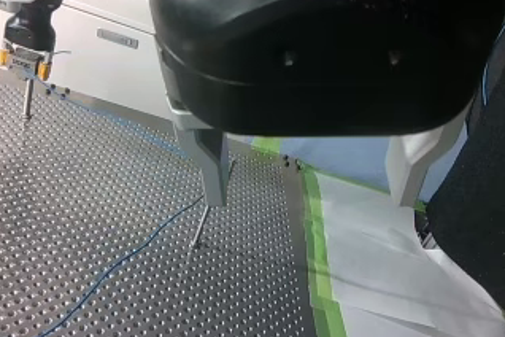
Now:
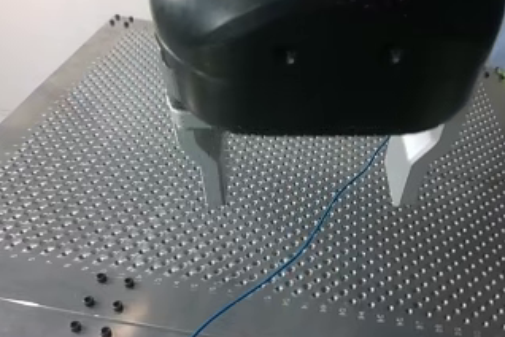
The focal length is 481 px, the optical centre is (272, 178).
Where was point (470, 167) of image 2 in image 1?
[255, 246]
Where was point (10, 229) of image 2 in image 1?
out of view
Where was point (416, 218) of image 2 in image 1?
[197, 291]
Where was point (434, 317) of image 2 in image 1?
out of view
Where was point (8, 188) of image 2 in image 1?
out of view
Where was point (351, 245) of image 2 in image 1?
[129, 315]
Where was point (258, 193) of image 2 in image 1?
[44, 256]
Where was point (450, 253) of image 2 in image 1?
[219, 325]
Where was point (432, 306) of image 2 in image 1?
out of view
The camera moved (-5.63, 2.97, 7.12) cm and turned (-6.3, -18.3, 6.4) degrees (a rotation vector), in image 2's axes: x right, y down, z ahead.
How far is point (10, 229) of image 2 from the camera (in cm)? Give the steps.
Same point in image 1: out of view, so can't triangulate
Depth by eye: about 55.5 cm
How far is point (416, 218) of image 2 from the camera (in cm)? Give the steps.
Same point in image 1: (197, 291)
Lens distortion: small
With the camera's turn undone = (197, 291) rotated by (6.3, 18.3, -6.4) degrees = (362, 235)
Parallax in x = 362 - 416 = -54 px
Pixels from centre = 362 - 272 = 90 px
Depth = (focal length * move right - pixels from centre * move ahead) / parallax = (481 * (-5.63) - 90 * 7.12) / (-54) = (-2708.03 - 640.8) / (-54) = -3348.83 / (-54) = 62.0 cm
